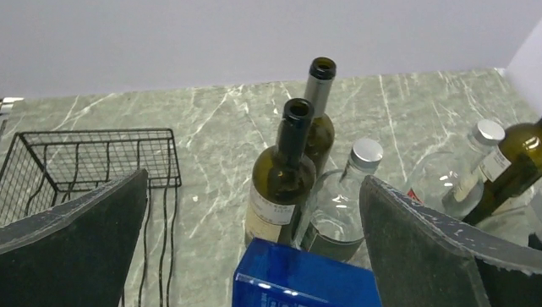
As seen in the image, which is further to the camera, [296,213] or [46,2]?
[46,2]

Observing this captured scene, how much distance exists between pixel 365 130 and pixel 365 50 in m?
0.187

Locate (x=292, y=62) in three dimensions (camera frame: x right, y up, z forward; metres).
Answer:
(0.048, 0.197, 0.778)

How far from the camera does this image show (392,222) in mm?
111

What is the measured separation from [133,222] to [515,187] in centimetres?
54.1

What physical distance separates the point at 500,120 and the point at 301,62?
46.1 centimetres

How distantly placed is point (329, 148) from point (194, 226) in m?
0.251

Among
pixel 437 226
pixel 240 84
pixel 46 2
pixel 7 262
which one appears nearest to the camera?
pixel 7 262

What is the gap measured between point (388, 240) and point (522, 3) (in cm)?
91.1

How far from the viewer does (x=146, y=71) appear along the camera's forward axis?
71.9cm

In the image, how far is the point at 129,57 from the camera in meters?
0.685

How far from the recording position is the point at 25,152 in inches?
24.67

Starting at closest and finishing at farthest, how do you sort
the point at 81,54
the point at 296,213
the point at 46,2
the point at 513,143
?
the point at 296,213
the point at 513,143
the point at 46,2
the point at 81,54

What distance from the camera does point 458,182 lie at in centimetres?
48.8

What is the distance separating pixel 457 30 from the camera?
80.3cm

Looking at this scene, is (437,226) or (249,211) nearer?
(437,226)

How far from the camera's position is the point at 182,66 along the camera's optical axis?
28.62 inches

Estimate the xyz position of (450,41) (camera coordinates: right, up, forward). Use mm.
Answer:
(411, 258, 823)

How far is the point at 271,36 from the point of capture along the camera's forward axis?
0.715 metres

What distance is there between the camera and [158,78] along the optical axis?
73.7 cm

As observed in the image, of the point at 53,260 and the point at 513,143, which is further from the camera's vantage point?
the point at 513,143

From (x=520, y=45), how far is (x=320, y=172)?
2.412 feet

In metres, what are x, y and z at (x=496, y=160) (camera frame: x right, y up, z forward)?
(0.312, -0.009, 0.504)
